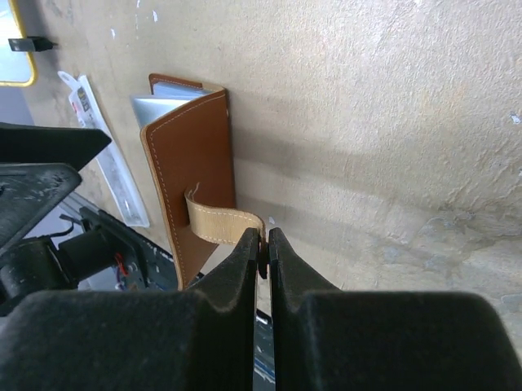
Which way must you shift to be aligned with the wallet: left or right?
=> left
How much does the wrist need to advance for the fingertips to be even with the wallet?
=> 4.8 cm
